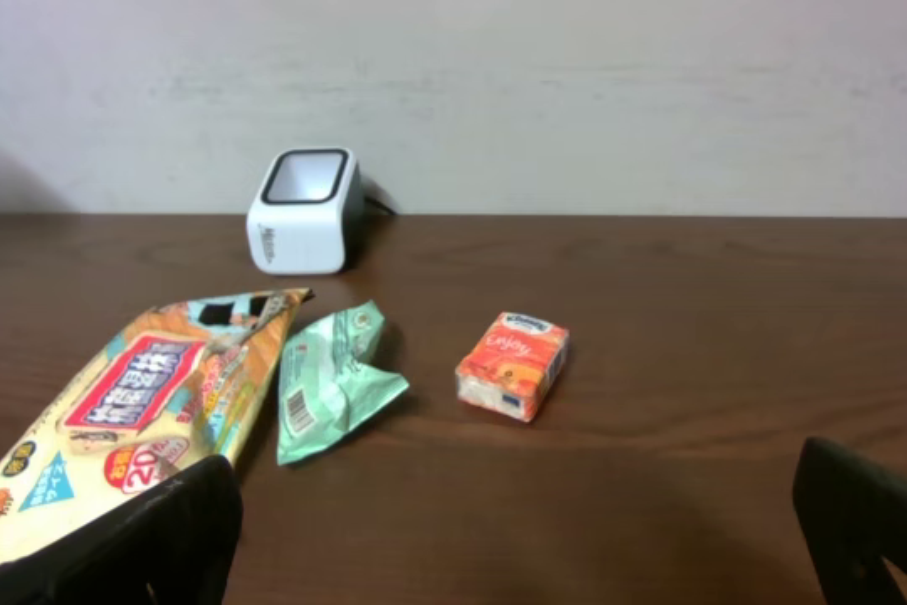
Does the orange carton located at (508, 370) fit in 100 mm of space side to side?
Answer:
Yes
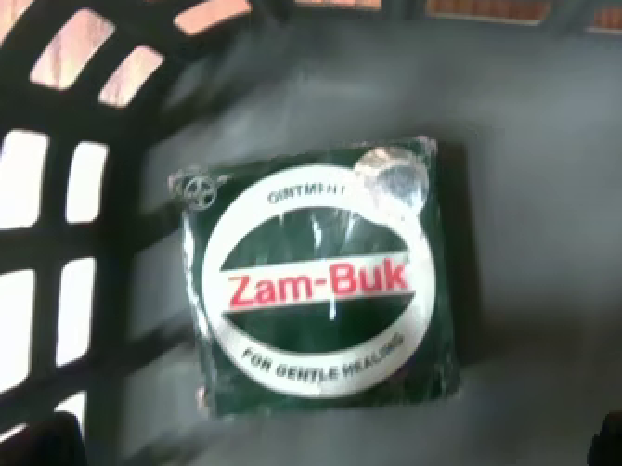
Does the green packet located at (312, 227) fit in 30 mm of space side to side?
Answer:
No
